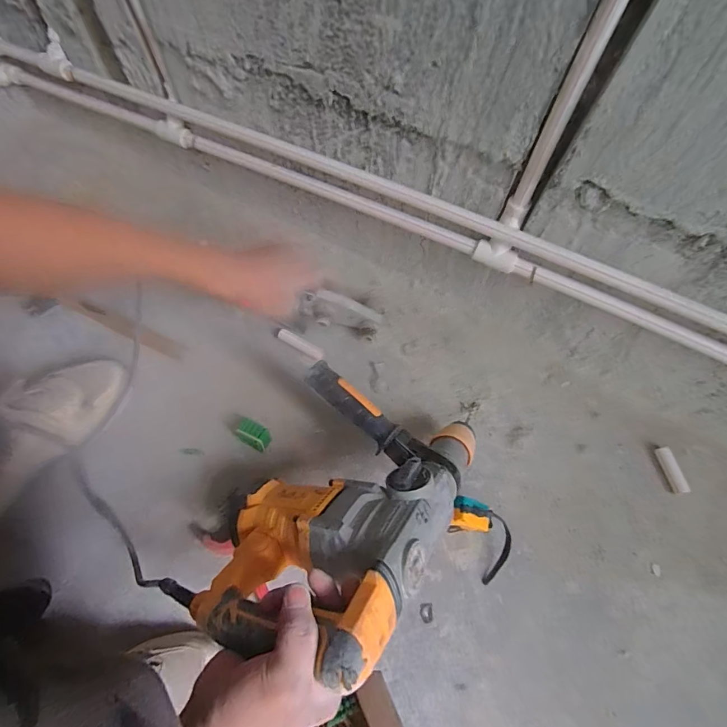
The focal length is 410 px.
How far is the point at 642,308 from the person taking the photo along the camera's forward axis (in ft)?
1.75

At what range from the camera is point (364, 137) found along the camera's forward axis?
1.766 ft

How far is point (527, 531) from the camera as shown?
0.58 meters

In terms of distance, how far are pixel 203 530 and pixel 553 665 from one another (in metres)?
0.47

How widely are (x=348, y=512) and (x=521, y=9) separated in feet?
1.57

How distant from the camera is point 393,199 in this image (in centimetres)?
58.8

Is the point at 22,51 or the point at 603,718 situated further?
the point at 22,51

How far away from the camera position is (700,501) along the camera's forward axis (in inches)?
23.82

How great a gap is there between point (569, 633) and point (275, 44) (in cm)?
80.8

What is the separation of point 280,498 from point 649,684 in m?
0.50

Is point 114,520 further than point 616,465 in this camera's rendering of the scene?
No

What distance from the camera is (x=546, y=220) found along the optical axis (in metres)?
0.51

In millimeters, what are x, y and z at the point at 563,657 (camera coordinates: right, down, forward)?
(245, 361, 509)

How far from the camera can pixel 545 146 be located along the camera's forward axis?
1.492 feet

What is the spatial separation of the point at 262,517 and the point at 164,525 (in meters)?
0.20

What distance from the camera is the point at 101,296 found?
711 mm

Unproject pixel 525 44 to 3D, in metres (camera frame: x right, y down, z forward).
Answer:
(0.146, -0.289, 0.375)

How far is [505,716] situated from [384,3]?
77.8 centimetres

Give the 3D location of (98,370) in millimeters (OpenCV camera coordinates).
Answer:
(-396, 10, 619)

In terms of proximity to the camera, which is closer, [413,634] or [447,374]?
[413,634]

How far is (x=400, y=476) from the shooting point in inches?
17.03

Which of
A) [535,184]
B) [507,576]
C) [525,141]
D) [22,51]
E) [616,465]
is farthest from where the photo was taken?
[22,51]

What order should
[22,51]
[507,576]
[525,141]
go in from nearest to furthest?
[525,141]
[507,576]
[22,51]
